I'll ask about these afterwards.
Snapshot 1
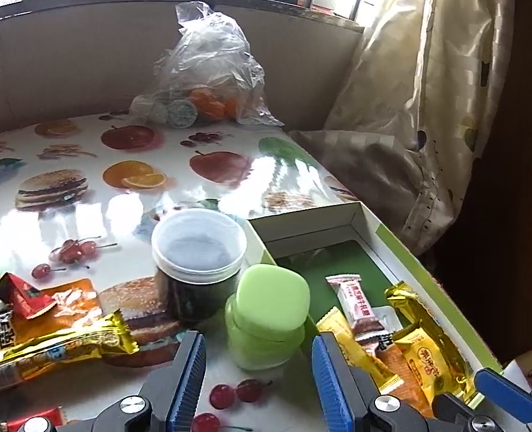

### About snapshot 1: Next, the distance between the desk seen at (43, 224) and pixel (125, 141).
approximately 0.20 metres

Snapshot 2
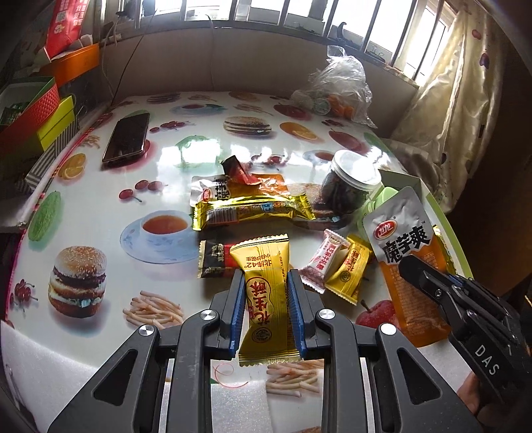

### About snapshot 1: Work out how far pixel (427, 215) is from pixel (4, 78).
approximately 0.87 metres

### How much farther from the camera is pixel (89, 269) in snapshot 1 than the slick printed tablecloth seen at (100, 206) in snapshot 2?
0.06 metres

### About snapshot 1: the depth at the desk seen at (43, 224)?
approximately 0.29 metres

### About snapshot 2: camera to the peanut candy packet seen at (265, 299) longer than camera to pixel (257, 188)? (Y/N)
N

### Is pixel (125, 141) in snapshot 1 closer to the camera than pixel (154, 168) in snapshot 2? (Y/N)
N

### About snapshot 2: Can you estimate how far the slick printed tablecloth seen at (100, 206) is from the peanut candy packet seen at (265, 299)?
approximately 0.24 metres

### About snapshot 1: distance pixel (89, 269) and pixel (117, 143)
approximately 0.24 metres

